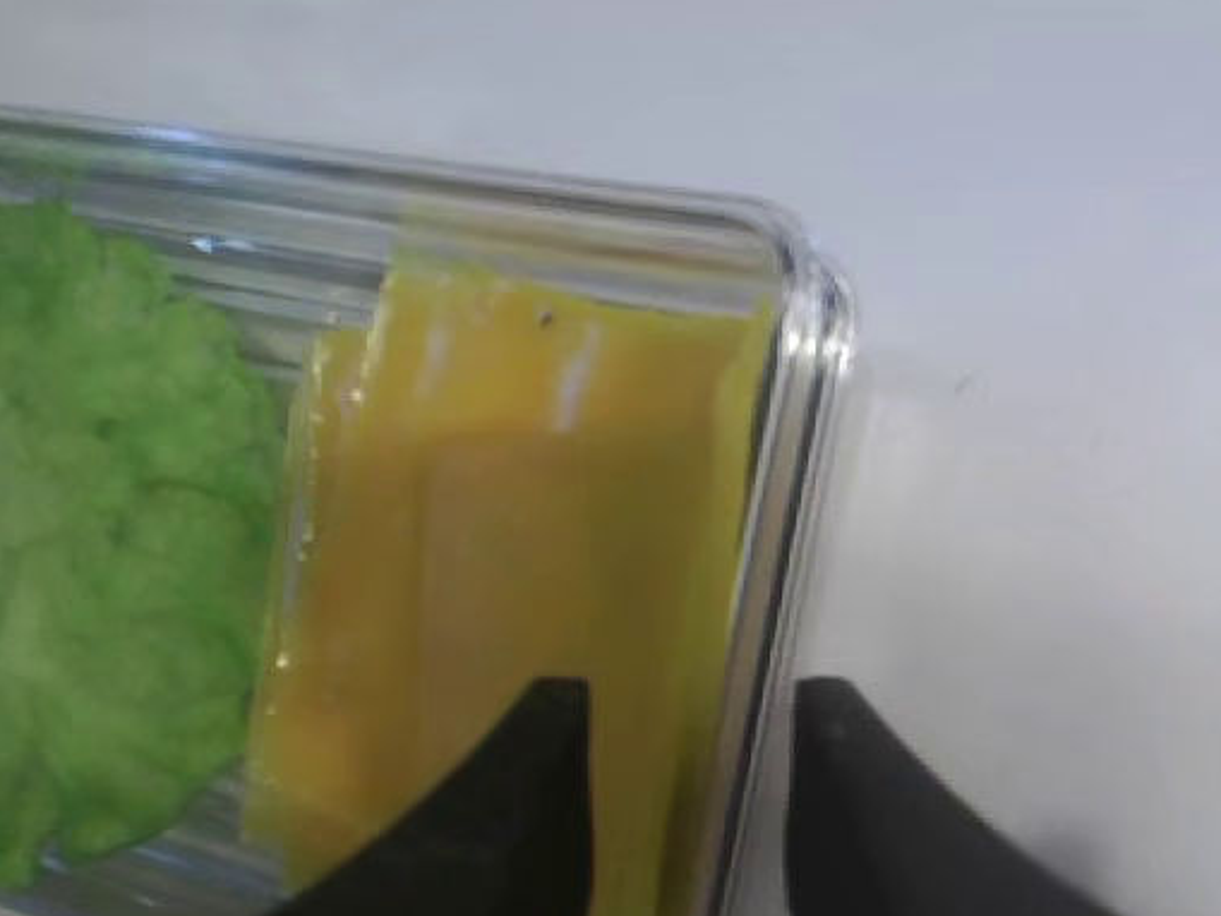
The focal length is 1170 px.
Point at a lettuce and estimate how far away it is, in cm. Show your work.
Location: (97, 428)
Opposite edges: (99, 236), (99, 854)
Span in the image = 854 - 236 = 618 px
True span: about 10.5 cm
Distance = focal length * true span / span in the image = 1170 * 10.5 / 618 = 19.9 cm
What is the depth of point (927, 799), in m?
0.091
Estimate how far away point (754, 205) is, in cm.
19.7
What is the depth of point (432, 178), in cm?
20.9
